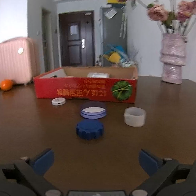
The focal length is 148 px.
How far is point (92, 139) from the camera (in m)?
0.27
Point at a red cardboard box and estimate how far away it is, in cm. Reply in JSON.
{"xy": [85, 90], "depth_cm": 42.8}
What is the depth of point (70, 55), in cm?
465.6
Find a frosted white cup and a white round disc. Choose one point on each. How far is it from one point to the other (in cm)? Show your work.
Frosted white cup: at (134, 116), depth ~ 29.3 cm
White round disc: at (58, 101), depth ~ 42.0 cm
Difference in the image plane ~ 19.4 cm
Depth difference = 42.0 - 29.3 = 12.7 cm
Distance = sqrt(difference in the image plane**2 + depth difference**2) = sqrt(19.4**2 + 12.7**2) = 23.2 cm
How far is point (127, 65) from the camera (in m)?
2.04
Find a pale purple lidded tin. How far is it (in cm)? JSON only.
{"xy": [93, 112], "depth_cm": 34.5}
